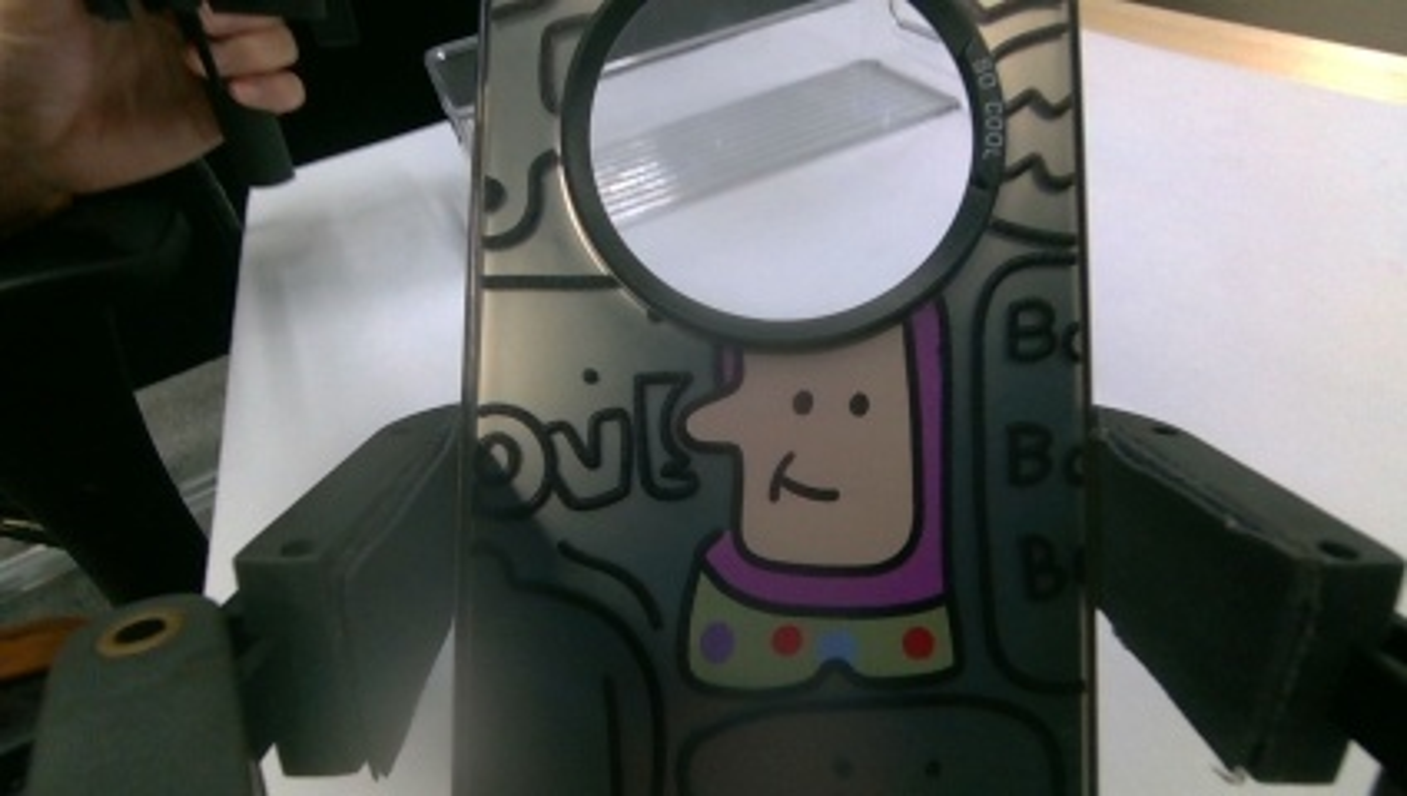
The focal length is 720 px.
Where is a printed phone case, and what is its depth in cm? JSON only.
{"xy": [774, 605], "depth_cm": 7.4}
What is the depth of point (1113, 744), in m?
0.149
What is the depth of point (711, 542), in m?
0.075
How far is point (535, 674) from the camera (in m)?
0.076
